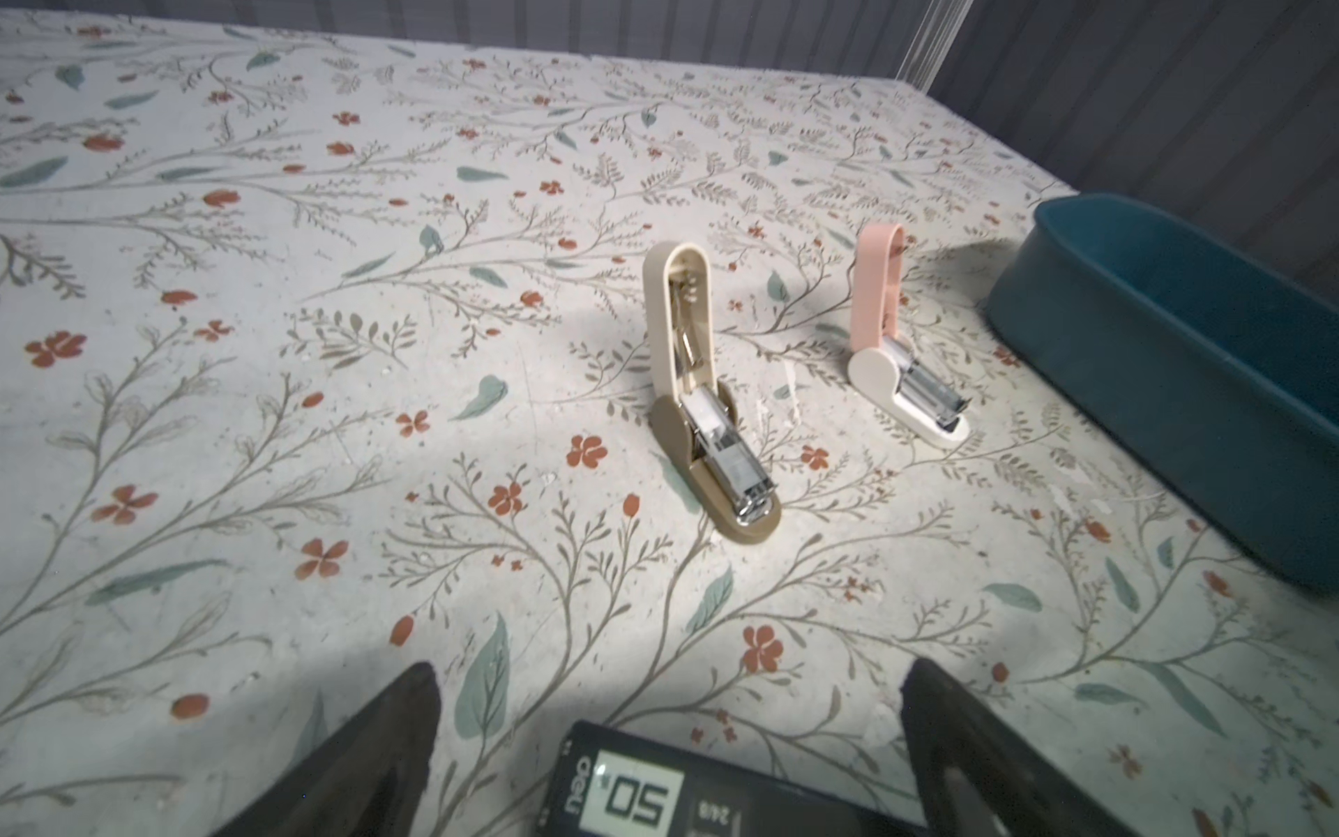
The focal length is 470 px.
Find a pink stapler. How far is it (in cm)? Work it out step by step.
Location: (886, 370)
Opposite edges: (856, 251), (928, 442)
Apparent size = sqrt((928 - 856)**2 + (442 - 251)**2) = 204 px
Physical size ~ 9.6 cm
Distance = focal length * physical size / apparent size = 470 * 9.6 / 204 = 22.1 cm
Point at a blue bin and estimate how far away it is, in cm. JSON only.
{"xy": [1188, 347], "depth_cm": 22.7}
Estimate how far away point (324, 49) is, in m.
0.365
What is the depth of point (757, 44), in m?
0.601
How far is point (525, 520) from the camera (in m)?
0.172
